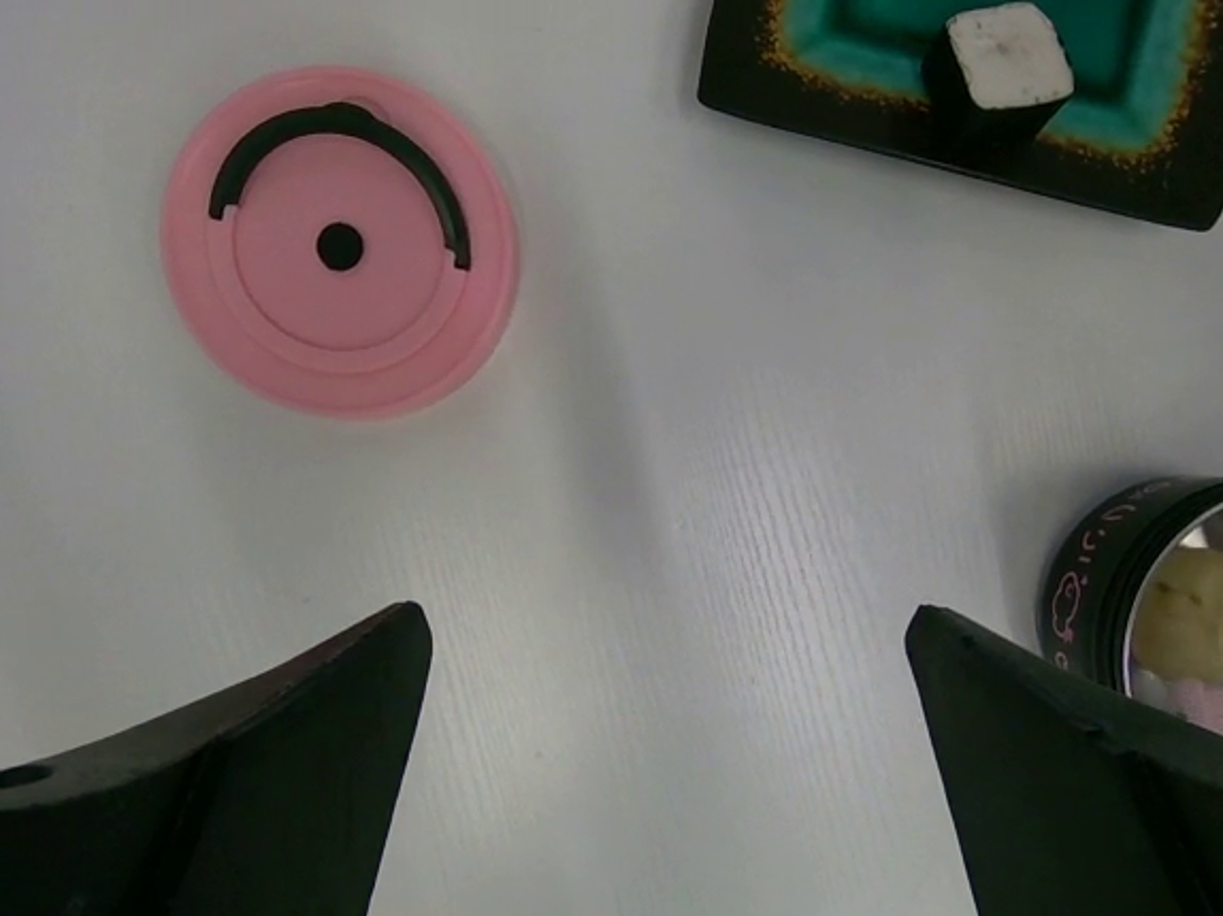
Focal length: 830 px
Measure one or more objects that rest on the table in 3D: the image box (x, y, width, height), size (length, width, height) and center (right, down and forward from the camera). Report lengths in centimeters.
1. pink round lid: [162, 68, 356, 350]; [11.8, 11.7, 2.5]; [-9.6, -7.5, 31.2] cm

